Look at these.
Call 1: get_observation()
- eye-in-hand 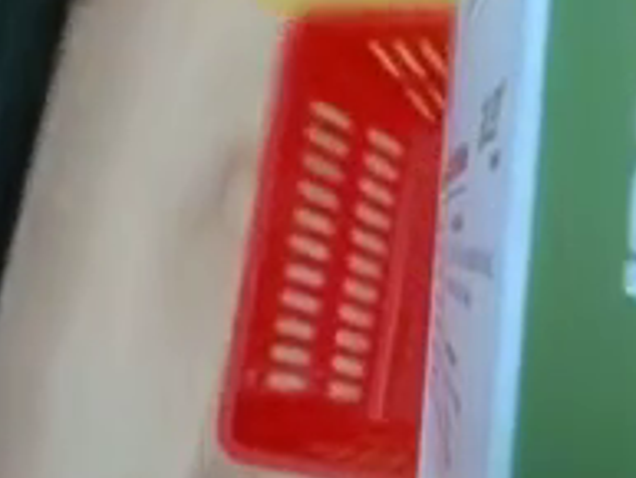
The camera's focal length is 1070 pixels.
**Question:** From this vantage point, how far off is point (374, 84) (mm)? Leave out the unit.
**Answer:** 284

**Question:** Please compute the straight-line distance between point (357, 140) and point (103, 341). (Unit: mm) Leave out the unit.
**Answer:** 119

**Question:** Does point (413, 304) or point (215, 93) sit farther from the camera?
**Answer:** point (215, 93)

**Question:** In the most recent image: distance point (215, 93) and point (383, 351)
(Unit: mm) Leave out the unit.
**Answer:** 106

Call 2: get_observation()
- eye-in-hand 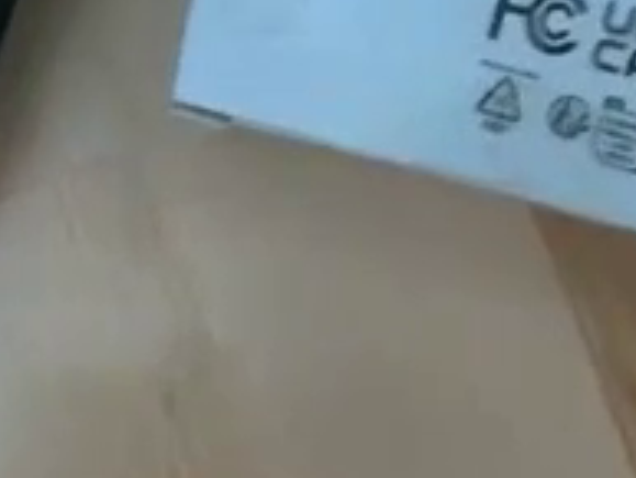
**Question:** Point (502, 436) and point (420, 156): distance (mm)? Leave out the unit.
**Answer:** 39

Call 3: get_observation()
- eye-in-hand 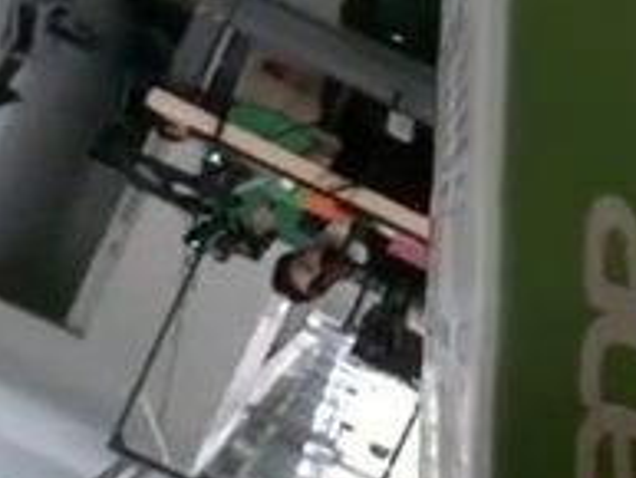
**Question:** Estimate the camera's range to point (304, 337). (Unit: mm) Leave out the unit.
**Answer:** 3594

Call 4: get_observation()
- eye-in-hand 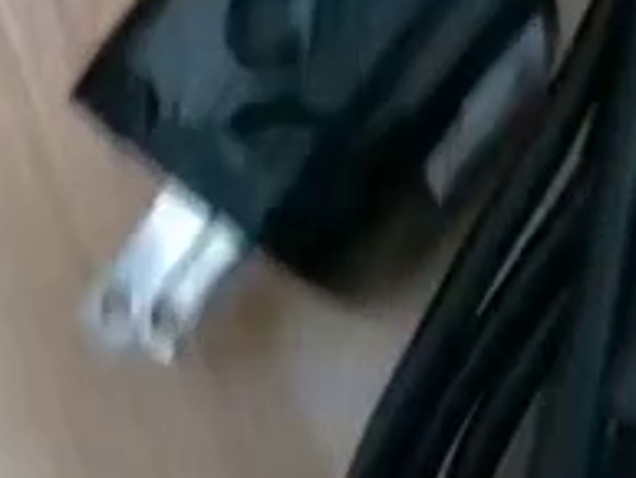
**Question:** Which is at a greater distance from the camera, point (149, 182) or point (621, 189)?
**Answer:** point (149, 182)

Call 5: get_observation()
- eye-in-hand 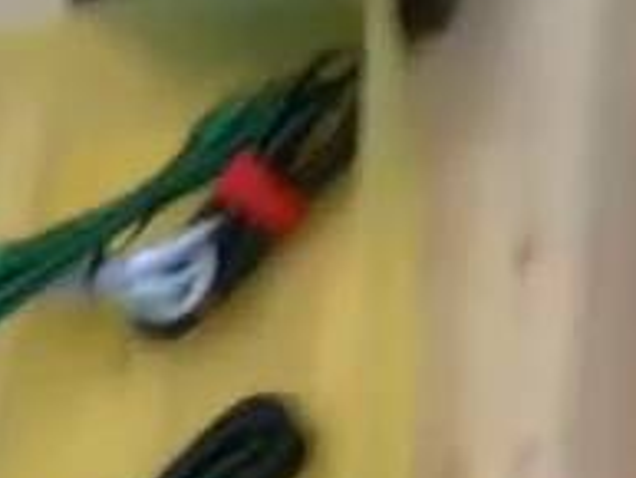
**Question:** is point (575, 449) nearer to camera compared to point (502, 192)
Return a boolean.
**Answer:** true

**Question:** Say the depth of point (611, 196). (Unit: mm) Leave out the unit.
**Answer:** 371

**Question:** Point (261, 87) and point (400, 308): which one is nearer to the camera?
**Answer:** point (400, 308)

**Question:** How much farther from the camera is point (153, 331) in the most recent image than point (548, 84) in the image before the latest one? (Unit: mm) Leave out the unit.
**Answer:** 283

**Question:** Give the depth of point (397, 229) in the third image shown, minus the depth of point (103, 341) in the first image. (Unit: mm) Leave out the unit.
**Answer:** 2560

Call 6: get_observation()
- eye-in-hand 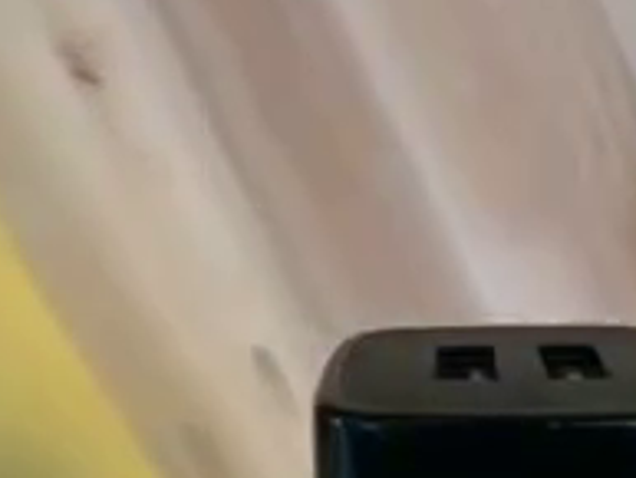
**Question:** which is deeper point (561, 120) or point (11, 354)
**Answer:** point (11, 354)

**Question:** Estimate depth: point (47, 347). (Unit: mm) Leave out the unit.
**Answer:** 243

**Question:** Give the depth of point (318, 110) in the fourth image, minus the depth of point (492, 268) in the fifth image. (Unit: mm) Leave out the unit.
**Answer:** -277

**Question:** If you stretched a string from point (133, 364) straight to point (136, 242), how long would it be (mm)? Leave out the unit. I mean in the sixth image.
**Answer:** 28

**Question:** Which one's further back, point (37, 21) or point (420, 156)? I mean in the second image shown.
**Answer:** point (37, 21)

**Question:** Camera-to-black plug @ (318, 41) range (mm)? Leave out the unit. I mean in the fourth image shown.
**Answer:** 99

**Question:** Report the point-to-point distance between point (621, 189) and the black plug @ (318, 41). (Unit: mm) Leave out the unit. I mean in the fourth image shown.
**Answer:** 30

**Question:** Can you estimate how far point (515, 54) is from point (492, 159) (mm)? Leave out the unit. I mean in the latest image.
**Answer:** 19

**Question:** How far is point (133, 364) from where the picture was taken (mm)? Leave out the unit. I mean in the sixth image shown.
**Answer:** 244

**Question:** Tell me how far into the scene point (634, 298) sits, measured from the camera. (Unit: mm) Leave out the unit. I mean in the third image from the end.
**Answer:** 96

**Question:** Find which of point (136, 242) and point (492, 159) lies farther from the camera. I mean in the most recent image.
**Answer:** point (136, 242)

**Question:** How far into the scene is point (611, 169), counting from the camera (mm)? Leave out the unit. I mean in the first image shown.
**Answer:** 55

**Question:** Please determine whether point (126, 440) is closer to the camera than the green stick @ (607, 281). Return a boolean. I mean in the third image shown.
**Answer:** false

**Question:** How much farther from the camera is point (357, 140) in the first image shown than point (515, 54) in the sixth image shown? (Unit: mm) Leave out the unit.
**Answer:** 97

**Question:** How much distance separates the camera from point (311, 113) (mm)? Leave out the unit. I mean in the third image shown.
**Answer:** 2966

